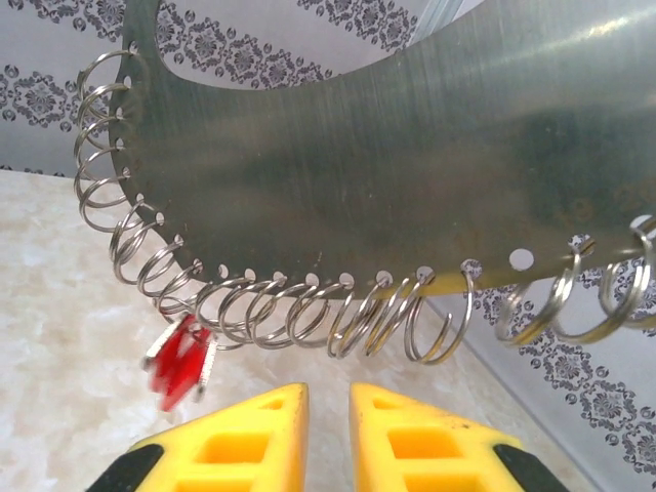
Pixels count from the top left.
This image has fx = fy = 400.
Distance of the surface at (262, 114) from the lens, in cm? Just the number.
9.6

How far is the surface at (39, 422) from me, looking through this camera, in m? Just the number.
0.279

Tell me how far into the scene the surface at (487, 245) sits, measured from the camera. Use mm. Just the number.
78

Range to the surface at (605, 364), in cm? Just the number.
51.0

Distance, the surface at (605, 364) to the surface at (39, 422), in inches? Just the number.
23.7

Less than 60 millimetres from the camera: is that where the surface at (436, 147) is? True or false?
False

